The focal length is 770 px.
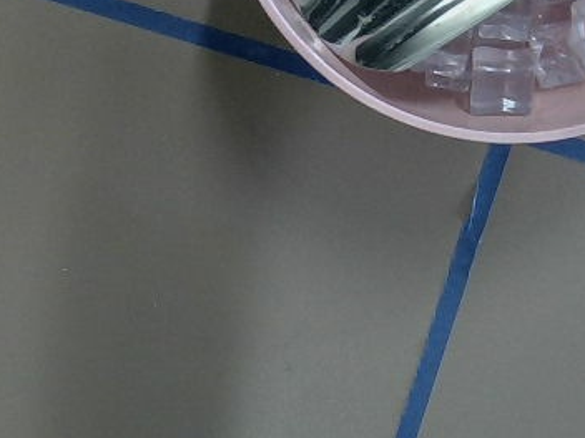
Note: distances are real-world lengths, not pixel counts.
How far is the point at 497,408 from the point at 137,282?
183 mm

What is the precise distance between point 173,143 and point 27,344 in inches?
4.75

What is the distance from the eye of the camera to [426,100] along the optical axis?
1.015 feet

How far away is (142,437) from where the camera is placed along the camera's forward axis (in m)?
0.376

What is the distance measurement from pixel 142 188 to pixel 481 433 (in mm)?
200

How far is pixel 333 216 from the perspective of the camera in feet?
1.192

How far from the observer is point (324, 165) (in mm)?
362

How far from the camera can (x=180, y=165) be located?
1.198 feet

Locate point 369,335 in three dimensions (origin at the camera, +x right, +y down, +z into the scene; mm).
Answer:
(37, 56, 367)

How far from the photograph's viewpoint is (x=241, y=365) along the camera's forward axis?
37.1cm

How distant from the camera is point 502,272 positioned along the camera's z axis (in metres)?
0.362

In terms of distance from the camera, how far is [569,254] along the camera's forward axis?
0.359m

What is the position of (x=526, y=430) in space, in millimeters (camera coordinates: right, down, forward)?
(112, 102, 367)

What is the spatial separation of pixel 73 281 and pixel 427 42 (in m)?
0.202

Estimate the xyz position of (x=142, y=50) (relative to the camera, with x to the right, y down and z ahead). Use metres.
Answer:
(-0.070, -0.079, 0.362)

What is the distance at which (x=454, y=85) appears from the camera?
0.313 meters

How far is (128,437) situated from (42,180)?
5.16 inches

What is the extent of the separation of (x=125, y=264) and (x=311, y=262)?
0.292ft
